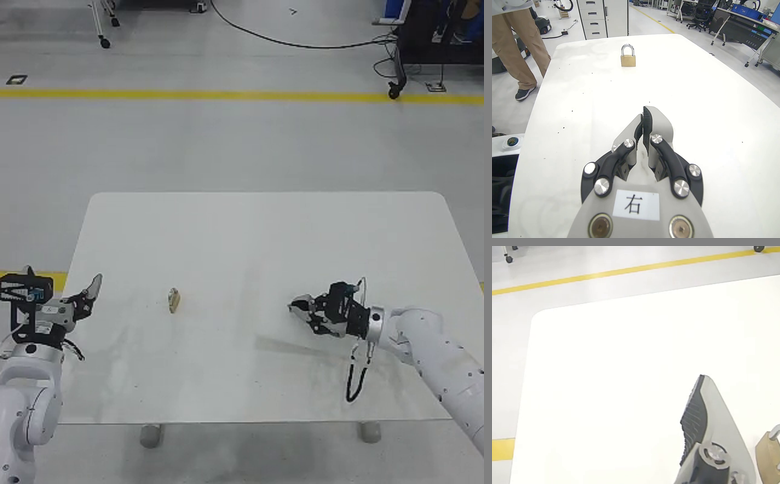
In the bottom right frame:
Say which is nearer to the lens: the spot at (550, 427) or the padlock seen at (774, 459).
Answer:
The padlock seen at (774, 459), it seems.
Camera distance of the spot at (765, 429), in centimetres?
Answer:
The depth is 33 centimetres.
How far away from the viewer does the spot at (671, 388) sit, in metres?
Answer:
Approximately 0.37 metres.
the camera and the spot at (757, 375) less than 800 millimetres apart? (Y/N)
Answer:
Y.
